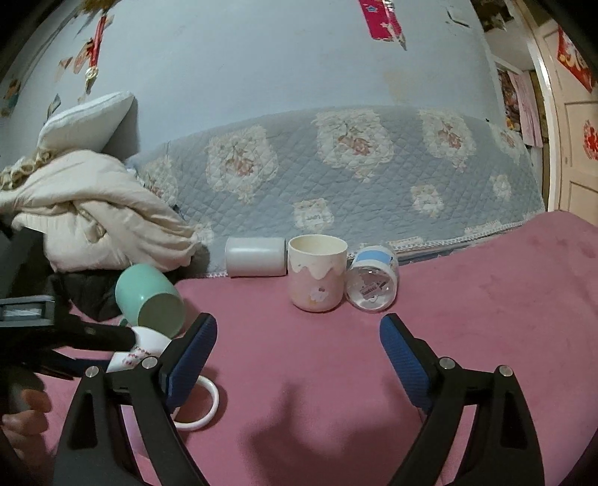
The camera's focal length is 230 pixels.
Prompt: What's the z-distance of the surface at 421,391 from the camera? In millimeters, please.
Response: I'd say 63 mm.

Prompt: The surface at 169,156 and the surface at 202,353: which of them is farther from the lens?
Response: The surface at 169,156, by depth.

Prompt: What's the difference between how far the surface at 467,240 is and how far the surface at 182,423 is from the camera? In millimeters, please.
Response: About 310 mm.

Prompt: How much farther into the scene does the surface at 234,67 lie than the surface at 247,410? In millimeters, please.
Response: The gap is 342 mm.

